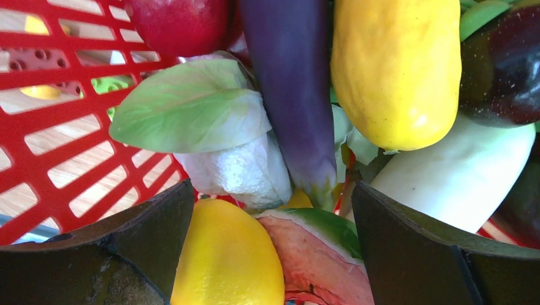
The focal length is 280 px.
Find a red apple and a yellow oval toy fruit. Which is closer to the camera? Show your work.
Red apple: pixel (181, 25), depth ≈ 16.8 cm
Yellow oval toy fruit: pixel (396, 57), depth ≈ 11.9 cm
Depths: 11.9 < 16.8
Answer: yellow oval toy fruit
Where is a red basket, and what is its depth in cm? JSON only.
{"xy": [25, 171], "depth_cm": 9.9}
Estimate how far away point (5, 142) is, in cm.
9.6
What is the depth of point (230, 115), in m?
0.14
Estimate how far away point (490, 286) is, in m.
0.06
